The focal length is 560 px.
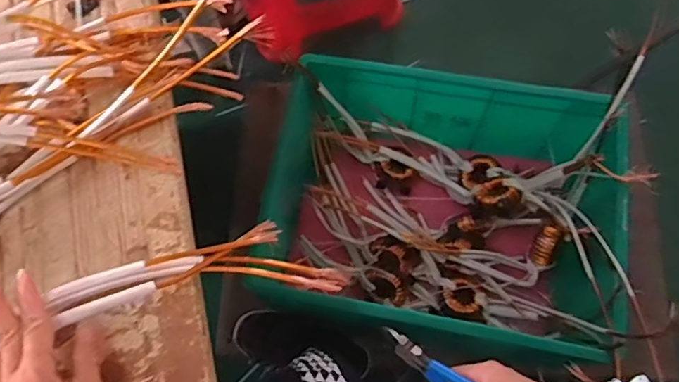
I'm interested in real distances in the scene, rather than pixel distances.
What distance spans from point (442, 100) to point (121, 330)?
0.672 meters

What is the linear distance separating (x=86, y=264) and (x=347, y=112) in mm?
651

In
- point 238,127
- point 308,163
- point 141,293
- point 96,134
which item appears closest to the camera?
point 141,293

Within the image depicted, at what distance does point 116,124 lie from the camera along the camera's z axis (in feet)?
1.590

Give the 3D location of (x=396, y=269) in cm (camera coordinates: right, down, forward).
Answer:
(9.5, 13.1, 94.2)

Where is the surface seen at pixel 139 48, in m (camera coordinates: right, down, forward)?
(-0.179, -0.127, 0.499)

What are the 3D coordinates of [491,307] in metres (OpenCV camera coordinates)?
(0.247, 0.189, 0.921)

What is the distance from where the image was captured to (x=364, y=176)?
3.479 ft

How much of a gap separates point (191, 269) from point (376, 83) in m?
0.595

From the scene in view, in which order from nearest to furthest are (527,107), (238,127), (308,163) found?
(527,107), (308,163), (238,127)

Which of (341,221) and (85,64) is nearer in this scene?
(85,64)

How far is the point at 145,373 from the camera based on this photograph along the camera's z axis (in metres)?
0.414

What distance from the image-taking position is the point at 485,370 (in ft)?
1.515

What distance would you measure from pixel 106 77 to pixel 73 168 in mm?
86

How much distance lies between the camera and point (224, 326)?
3.377ft

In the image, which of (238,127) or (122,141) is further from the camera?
(238,127)

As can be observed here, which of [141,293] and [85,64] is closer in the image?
[141,293]

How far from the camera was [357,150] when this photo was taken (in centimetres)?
105.4

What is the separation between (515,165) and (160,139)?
75.7 centimetres

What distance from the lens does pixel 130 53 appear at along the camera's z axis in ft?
1.630

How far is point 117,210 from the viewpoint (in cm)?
46.8

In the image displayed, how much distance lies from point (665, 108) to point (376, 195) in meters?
0.866

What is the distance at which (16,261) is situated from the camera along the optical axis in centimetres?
45.1
